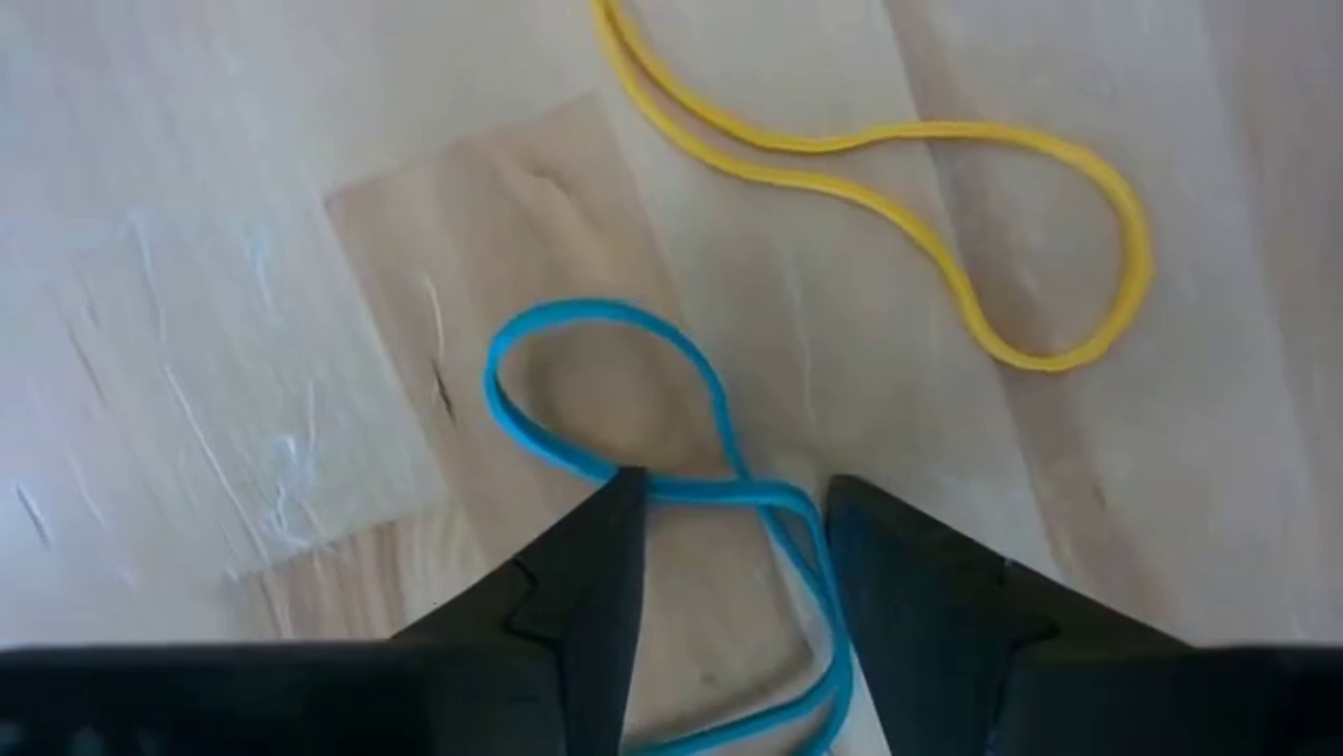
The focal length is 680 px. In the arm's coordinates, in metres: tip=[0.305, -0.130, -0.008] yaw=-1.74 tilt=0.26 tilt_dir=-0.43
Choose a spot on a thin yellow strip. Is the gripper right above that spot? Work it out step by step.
Thin yellow strip: at (1136, 242)
Spot straight below the gripper: (740, 503)
Offset right in the picture ≈ 0.055 m
Offset up in the picture ≈ 0.041 m
Picture right, in the arm's axes = (cos(yaw), sin(yaw)) = (cos(-1.74), sin(-1.74)) = (-0.168, -0.986)
Picture up, in the arm's axes = (-sin(yaw), cos(yaw)) = (0.986, -0.168)
Move = offset right × picture right + offset up × picture up = 0.055 × (-0.168, -0.986) + 0.041 × (0.986, -0.168) = (0.031, -0.061) m
Goal = tip + move = (0.305, -0.130) + (0.031, -0.061) = (0.336, -0.191) m
Distance to move = √(0.031² + (-0.061)²) = 0.068 m
Lined up (within 0.02 m)? 0.068 ≥ 0.02, so no
